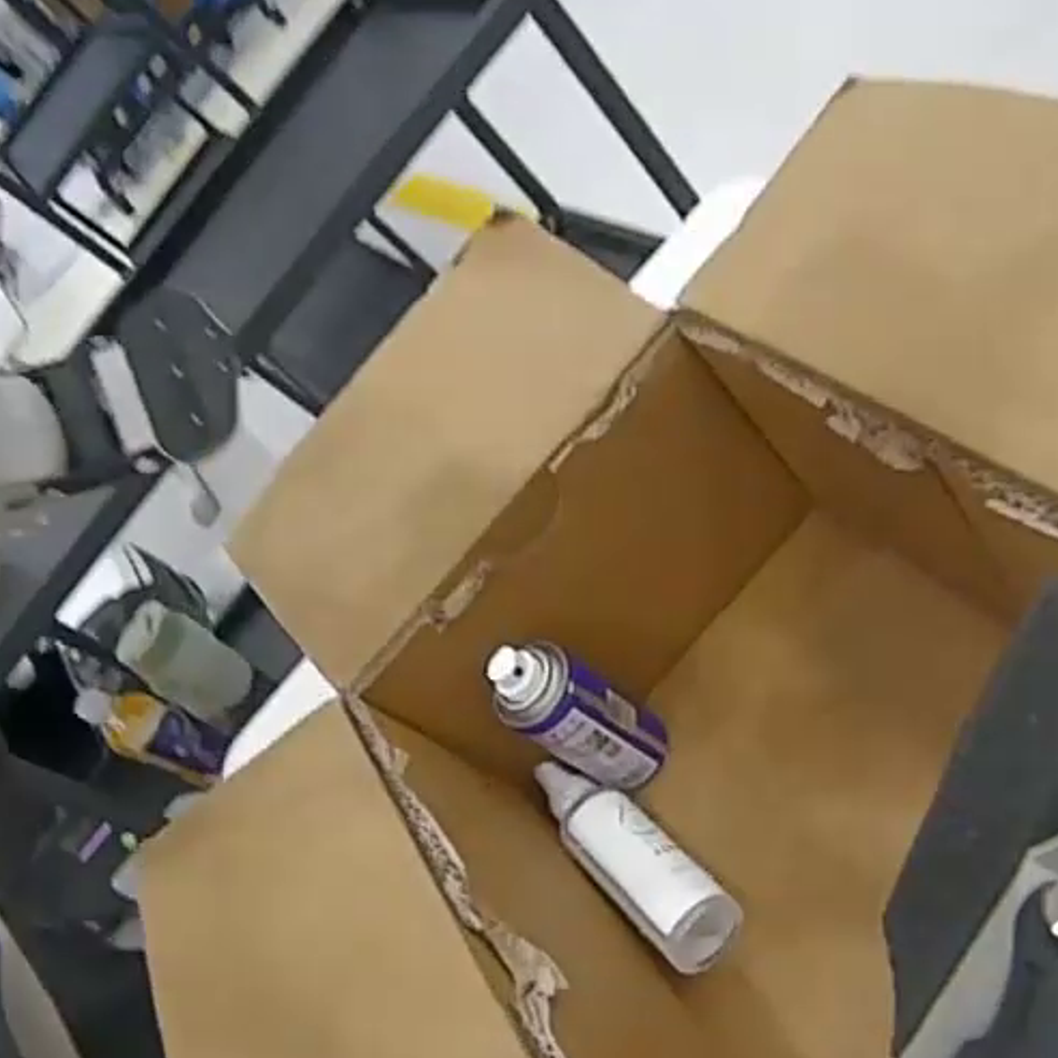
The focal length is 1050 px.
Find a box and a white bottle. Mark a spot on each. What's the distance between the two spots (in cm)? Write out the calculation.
Box: pixel (994, 340), depth: about 33.6 cm
White bottle: pixel (678, 908), depth: about 43.9 cm
Gap in the image plane: about 23.6 cm
Depth gap = 43.9 - 33.6 = 10.3 cm
Straight-line distance = sqrt(gap in the image plane^2 + depth gap^2) = sqrt(23.6^2 + 10.3^2) = 25.7 cm
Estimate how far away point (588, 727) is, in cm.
48.0
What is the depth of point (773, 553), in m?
0.55
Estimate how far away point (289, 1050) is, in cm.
37.4
